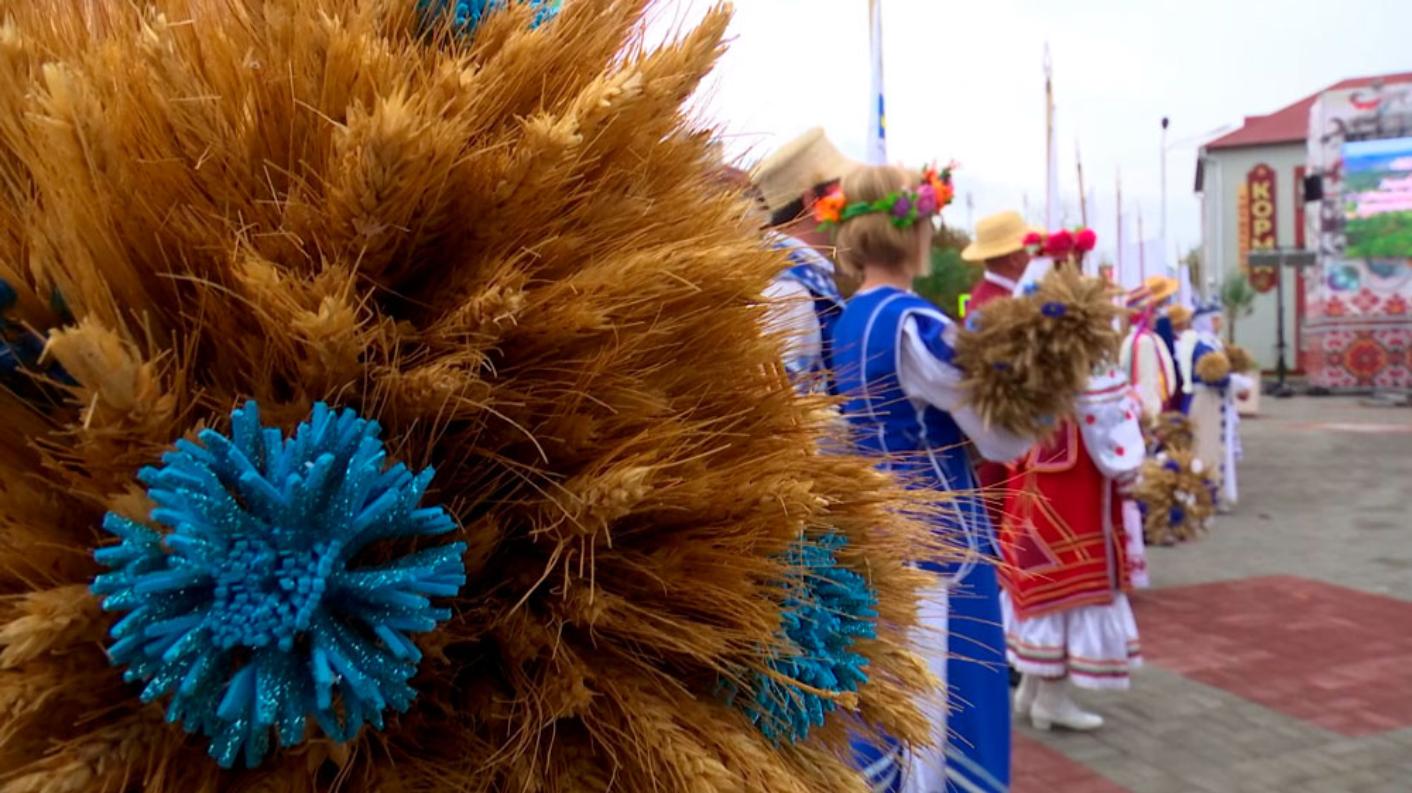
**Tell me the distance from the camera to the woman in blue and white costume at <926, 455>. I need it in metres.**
It's about 3.02 metres away.

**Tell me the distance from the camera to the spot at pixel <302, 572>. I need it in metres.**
It's about 1.67 metres away.

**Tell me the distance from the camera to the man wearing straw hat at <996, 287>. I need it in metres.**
It's about 4.84 metres away.

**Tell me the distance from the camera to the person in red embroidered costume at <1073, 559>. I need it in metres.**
It's about 4.71 metres away.

